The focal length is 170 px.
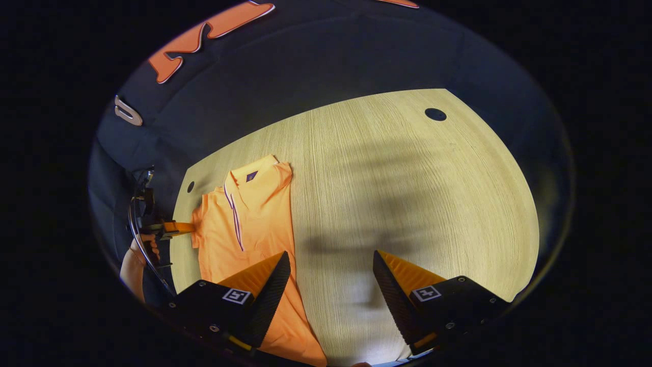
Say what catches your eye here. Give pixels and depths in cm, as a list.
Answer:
- shirt (255,225): 28.8 cm

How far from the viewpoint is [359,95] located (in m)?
0.38

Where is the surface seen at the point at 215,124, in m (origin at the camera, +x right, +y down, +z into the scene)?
(-0.356, -0.228, 0.396)

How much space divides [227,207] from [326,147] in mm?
287

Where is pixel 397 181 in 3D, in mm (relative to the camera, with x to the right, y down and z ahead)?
(113, -11, 246)

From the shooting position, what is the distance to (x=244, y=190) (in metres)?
0.34

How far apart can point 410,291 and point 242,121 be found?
555 millimetres

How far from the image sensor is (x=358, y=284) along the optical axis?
19.0 centimetres

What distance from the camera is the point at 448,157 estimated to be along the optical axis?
9.07 inches

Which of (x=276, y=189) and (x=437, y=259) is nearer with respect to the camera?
(x=437, y=259)

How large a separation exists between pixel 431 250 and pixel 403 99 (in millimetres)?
393

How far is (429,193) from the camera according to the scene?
218mm

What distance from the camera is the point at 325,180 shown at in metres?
0.29

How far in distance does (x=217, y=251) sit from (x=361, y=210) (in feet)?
1.09

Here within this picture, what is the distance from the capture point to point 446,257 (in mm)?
165

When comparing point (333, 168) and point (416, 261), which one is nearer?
point (416, 261)

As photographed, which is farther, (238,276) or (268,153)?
(268,153)

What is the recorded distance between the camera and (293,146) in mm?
371
